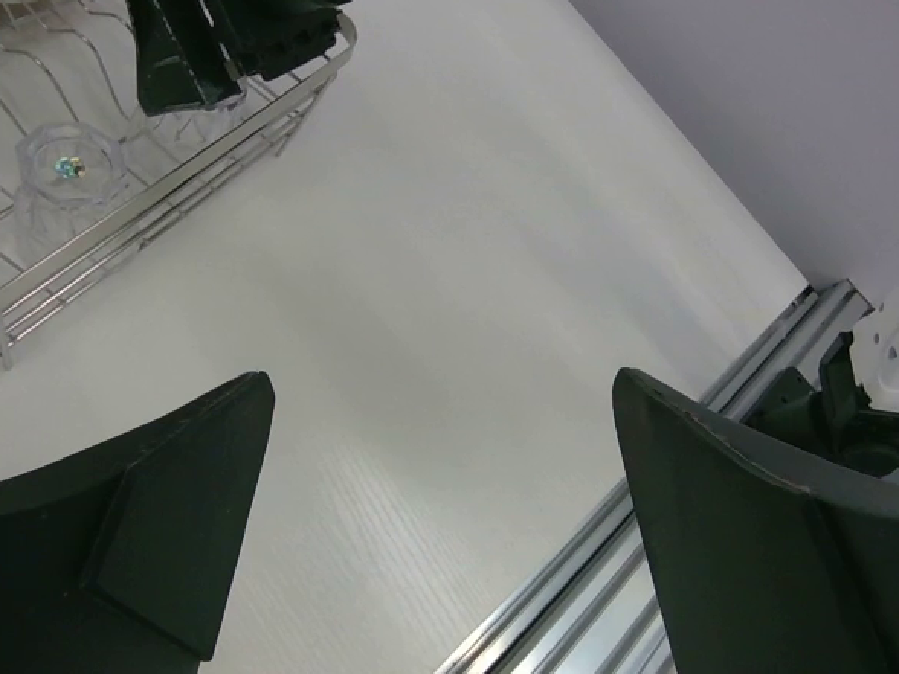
### What forward advance puts the fingertips level with the rack at [23, 64]? Round it. Answer in a sentence.
The fingertips would come level with the rack at [23, 64] after a forward move of 12 inches.

### how far left-right is the rack at [23, 64] relative to the hand
Round it. Answer in a sentence.
Relative to the jaws, the side-to-side position of the rack at [23, 64] is 11 inches left.

